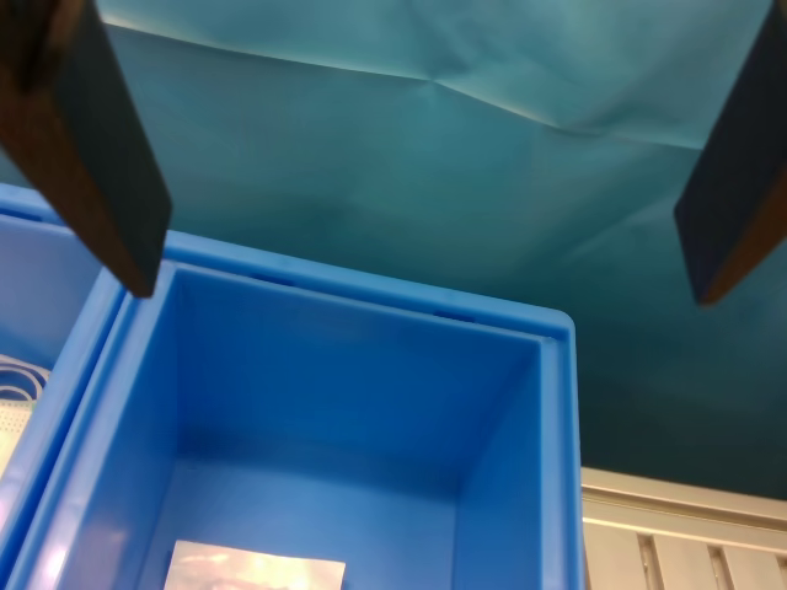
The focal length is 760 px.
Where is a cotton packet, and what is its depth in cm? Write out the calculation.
Position in the image: (251, 567)
Edges: (170, 565), (344, 565)
Apparent size = 344 - 170 = 174 px
Real size: about 7.4 cm
Depth = focal length * real size / apparent size = 760 * 7.4 / 174 = 32.3 cm
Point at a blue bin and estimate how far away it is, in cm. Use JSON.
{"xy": [517, 406], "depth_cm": 28.8}
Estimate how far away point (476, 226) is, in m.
0.445
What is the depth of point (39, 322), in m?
0.303
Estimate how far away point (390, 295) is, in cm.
26.5
